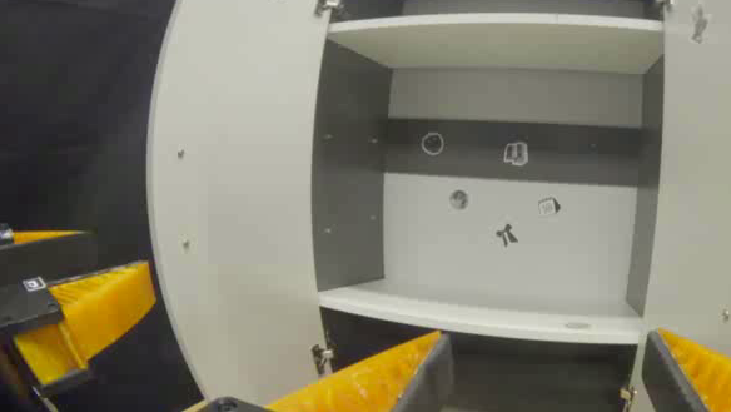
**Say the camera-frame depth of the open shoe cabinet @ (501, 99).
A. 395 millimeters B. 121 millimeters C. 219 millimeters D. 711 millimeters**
D. 711 millimeters

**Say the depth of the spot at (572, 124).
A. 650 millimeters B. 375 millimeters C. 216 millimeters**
A. 650 millimeters

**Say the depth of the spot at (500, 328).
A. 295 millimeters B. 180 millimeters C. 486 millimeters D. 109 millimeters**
C. 486 millimeters

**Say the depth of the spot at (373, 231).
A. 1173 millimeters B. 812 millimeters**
B. 812 millimeters

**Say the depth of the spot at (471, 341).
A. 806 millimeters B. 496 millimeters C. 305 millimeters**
A. 806 millimeters

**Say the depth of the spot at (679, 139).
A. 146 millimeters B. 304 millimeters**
B. 304 millimeters

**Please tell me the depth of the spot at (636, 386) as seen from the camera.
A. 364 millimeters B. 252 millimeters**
A. 364 millimeters

